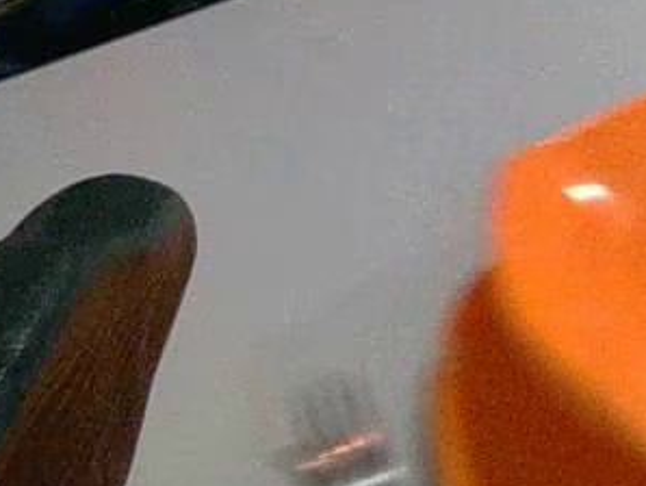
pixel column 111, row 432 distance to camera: 8.3 cm
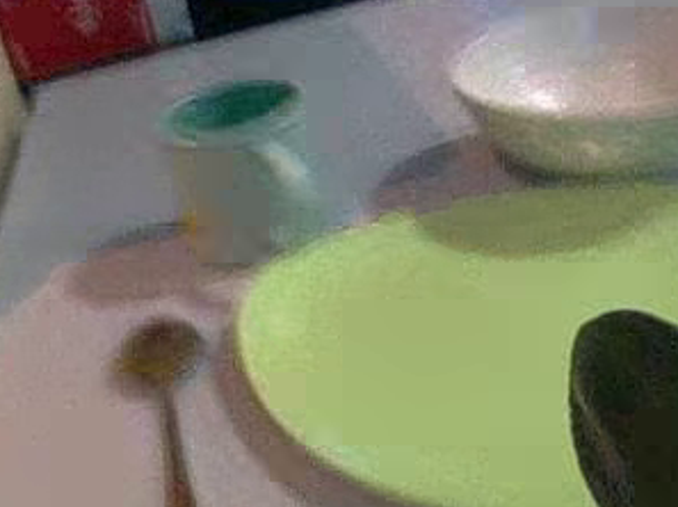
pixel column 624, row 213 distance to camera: 46.0 cm
